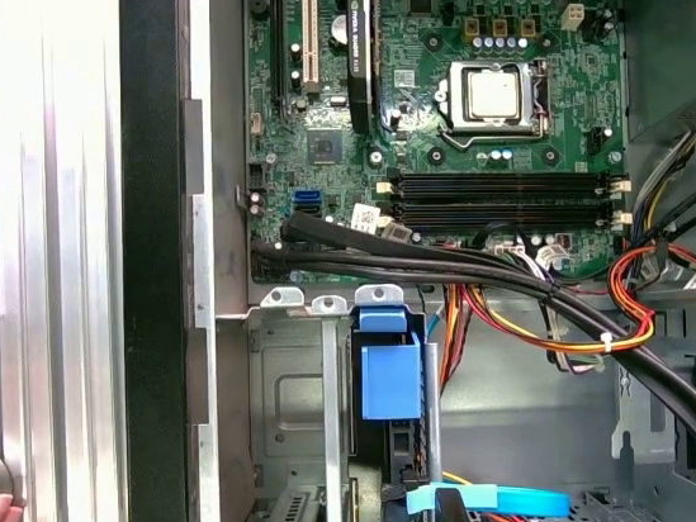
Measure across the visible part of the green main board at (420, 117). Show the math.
True span ≈ 24.4 cm
Opposite edges: (249, 122), (621, 113)
Span in the image = sqrt((621 - 249)^2 + (122 - 113)^2) = 372 px
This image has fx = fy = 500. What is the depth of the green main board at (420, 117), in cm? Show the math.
Distance from the camera = focal length * true span / span in the image = 500 * 24.4 / 372 = 32.8 cm
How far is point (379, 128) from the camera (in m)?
0.32
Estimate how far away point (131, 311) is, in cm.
15.7
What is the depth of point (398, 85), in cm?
32.3
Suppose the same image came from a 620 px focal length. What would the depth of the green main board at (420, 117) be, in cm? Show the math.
Distance from the camera = focal length * true span / span in the image = 620 * 24.4 / 372 = 40.7 cm
